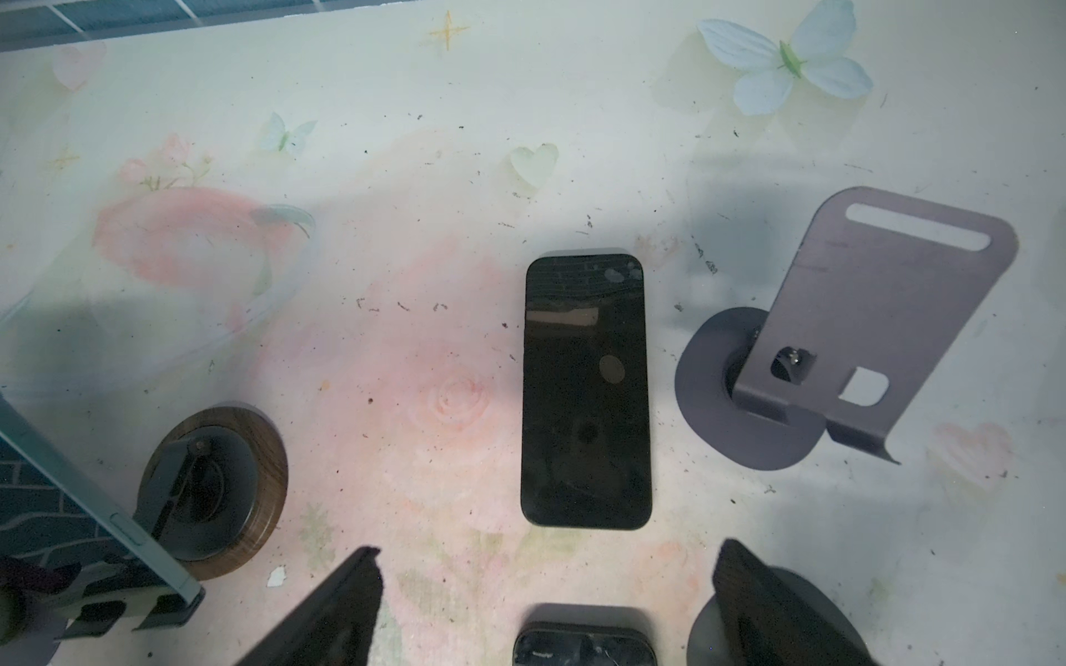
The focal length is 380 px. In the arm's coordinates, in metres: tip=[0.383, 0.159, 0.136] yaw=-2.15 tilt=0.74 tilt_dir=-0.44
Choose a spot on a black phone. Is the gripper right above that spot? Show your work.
Black phone: pixel (587, 392)
Where the gripper would land: (564, 505)
Error right in the picture ≈ 0.015 m
Error up in the picture ≈ 0.058 m
Picture right, in the arm's axes = (cos(yaw), sin(yaw)) = (cos(-2.15), sin(-2.15)) = (-0.547, -0.837)
Picture up, in the arm's axes = (-sin(yaw), cos(yaw)) = (0.837, -0.547)
Move = error right × picture right + error up × picture up = 0.015 × (-0.547, -0.837) + 0.058 × (0.837, -0.547) = (0.040, -0.044) m
New position = tip + move = (0.383, 0.159) + (0.040, -0.044) = (0.423, 0.115) m
Length of the move = √(0.040² + (-0.044)²) = 0.059 m
Lined up (within 0.02 m)? 0.059 ≥ 0.02, so no
